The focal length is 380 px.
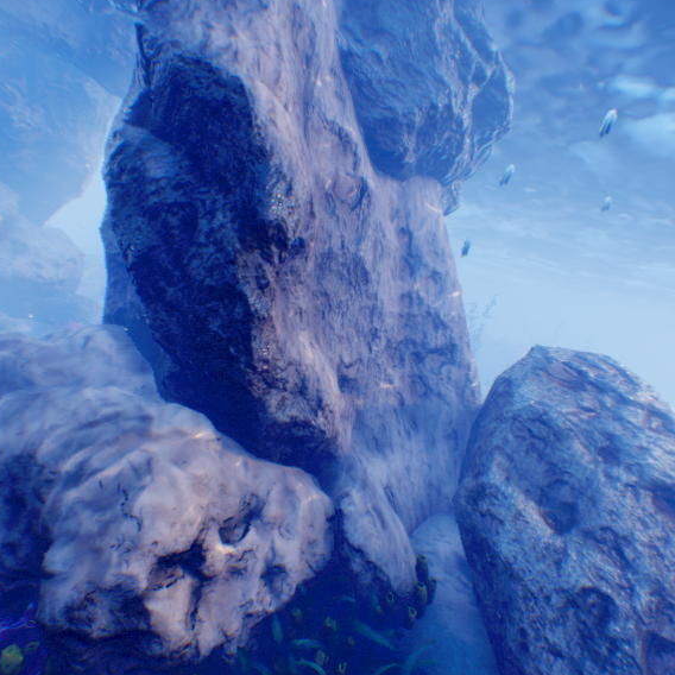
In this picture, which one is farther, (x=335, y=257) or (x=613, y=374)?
(x=613, y=374)

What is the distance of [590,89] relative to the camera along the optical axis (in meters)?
11.0

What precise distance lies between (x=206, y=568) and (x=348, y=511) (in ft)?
7.12

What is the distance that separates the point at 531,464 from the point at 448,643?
2.97 meters

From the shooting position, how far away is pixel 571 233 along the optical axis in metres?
25.2

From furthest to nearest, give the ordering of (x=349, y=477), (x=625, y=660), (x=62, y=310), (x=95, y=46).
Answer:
(x=62, y=310) > (x=95, y=46) > (x=349, y=477) > (x=625, y=660)

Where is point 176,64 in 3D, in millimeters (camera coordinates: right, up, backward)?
(-1710, 2902, -4260)

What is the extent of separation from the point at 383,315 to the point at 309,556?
15.6ft

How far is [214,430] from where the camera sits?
4964 mm

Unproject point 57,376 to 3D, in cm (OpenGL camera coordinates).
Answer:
(-464, -66, -649)

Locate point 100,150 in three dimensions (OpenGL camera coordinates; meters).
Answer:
(-11.33, 8.93, -19.10)

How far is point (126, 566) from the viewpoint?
11.3ft

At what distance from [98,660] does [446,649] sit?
409 cm

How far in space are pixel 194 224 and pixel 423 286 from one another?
587cm

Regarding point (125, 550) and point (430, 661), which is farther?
point (430, 661)

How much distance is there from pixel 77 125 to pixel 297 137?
1758 centimetres

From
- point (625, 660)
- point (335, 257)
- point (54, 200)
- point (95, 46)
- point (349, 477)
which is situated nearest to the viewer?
point (625, 660)

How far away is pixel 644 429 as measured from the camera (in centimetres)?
680

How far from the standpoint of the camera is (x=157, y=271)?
198 inches

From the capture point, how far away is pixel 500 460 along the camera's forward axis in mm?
6156

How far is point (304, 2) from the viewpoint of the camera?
6246mm

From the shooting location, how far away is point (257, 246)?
4.34 metres

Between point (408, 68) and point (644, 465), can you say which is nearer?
point (644, 465)
